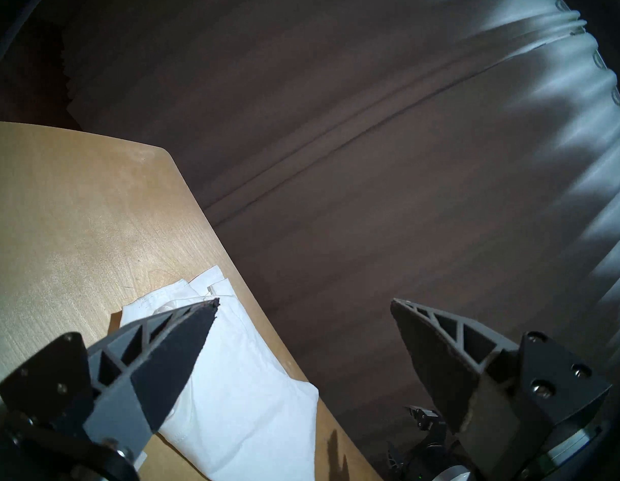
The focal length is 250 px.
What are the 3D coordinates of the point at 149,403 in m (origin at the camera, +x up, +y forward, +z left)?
(-0.048, 0.063, 0.047)

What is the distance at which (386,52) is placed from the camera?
0.838m

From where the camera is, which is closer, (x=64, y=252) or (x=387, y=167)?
(x=64, y=252)

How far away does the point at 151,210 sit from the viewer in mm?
348

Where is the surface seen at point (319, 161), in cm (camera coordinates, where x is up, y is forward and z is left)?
(30.3, 93.6, -3.9)

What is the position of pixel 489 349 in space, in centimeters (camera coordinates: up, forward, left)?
(-3.3, 6.6, -5.4)

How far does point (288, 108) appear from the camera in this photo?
91.2cm

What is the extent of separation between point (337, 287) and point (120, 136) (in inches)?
47.20

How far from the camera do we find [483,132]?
848 millimetres

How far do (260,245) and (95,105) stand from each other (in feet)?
3.613

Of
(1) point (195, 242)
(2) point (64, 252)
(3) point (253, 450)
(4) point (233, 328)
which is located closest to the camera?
(2) point (64, 252)

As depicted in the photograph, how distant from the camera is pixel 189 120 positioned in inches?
37.75

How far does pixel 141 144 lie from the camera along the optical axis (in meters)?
0.393

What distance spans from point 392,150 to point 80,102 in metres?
1.535

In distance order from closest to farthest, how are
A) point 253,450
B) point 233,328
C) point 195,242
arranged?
point 253,450, point 233,328, point 195,242

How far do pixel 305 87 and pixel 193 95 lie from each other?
1.547 feet

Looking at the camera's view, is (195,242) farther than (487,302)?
No

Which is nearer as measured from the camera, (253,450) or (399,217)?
(253,450)

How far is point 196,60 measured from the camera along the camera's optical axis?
0.909 metres

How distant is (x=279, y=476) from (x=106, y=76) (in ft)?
5.325

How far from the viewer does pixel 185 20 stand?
0.877 meters

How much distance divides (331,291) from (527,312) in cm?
86.5

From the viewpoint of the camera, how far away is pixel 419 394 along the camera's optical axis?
3.417 ft
